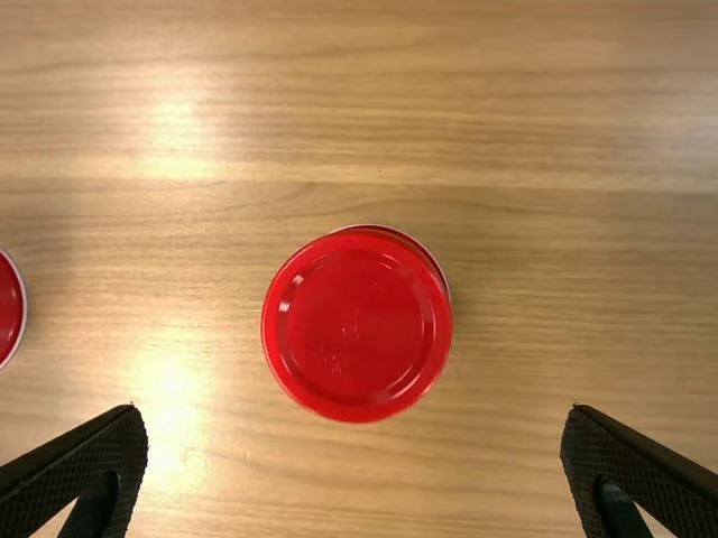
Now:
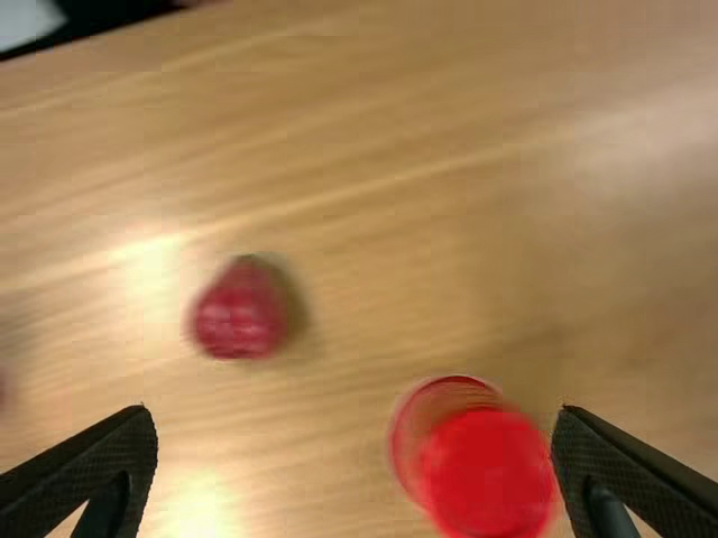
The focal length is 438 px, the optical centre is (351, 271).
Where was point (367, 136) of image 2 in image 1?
[593, 104]
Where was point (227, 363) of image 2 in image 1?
hidden
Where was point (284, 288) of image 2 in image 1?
hidden
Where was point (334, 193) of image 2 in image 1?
[523, 176]
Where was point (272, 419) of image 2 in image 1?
[360, 449]
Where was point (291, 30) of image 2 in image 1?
out of view
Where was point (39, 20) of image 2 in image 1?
out of view
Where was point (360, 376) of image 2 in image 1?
[486, 431]
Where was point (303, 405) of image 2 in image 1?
[404, 444]
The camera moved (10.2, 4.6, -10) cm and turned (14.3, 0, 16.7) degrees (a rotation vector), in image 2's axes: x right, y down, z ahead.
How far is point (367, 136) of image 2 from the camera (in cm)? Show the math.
Same point in image 1: (593, 104)
Lens distortion: small
With the camera's turn undone = (593, 104) rotated by (-14.3, 0, -16.7) degrees = (536, 163)
Shift in x = 536 - 367 = 169 px
Pixels from centre = 536 - 351 = 185 px
Depth = (focal length * move right - pixels from centre * move ahead) / shift = (438 * 10.2 - 185 * (-10)) / 169 = (4467.6 - (-1850)) / 169 = 6317.6 / 169 = 37.4 cm
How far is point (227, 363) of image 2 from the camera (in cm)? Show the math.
Same point in image 1: hidden, so can't triangulate
Estimated depth: about 33.1 cm
